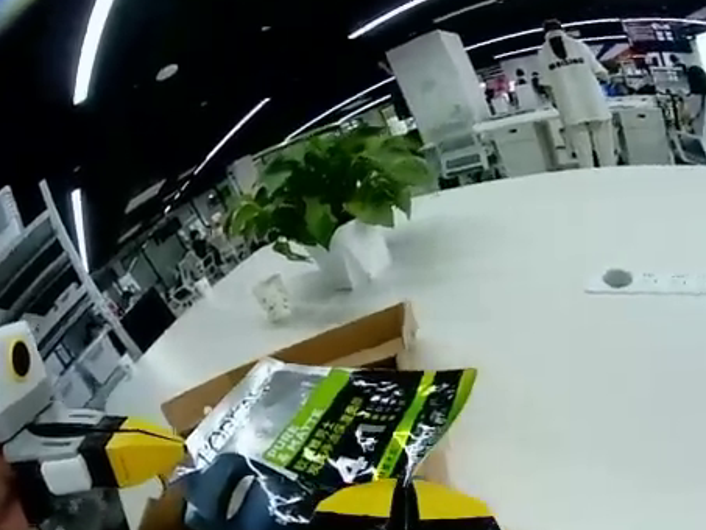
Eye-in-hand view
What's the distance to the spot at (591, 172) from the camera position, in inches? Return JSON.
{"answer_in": 27.1}
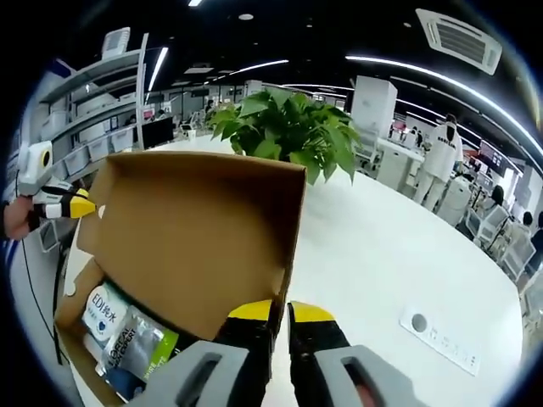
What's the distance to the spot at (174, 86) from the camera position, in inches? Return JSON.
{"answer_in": 150.3}
